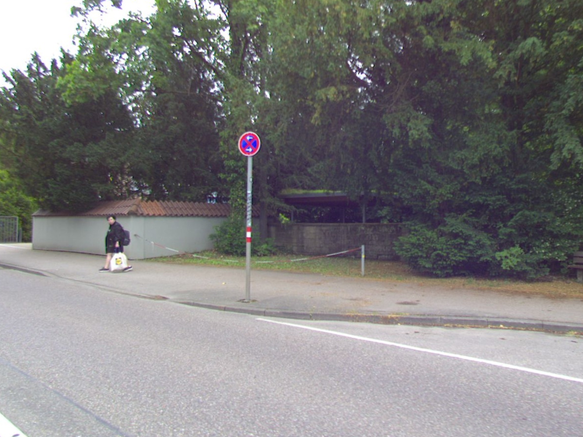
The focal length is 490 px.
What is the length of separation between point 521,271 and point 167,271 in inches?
363

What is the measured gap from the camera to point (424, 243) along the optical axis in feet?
38.6

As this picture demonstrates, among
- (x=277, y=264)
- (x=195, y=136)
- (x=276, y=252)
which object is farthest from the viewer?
(x=195, y=136)

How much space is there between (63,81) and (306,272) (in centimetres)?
1056

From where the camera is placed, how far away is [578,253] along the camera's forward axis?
11.0 meters

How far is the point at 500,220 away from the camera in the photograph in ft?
39.1

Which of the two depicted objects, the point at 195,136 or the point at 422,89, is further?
the point at 195,136

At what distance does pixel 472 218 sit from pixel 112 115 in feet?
43.8

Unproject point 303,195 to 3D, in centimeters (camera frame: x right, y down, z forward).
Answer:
(53, -93, 2020)

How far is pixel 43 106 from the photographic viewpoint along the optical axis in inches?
757

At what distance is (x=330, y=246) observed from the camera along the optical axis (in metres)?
18.8

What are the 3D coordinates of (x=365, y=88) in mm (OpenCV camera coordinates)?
(1805, -3039, 11605)

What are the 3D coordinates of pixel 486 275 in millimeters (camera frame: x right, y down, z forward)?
(4754, 1353, 11652)

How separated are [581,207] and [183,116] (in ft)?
49.8

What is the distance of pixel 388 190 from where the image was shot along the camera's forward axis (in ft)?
52.4

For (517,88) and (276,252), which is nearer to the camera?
(517,88)

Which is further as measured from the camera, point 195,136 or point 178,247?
point 195,136

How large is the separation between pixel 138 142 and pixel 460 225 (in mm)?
14212

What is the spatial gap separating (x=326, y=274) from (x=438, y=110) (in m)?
4.96

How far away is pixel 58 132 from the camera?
18144mm

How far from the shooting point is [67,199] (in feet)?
63.3

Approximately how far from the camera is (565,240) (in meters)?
10.8

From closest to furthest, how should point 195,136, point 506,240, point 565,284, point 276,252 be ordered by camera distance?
1. point 565,284
2. point 506,240
3. point 276,252
4. point 195,136
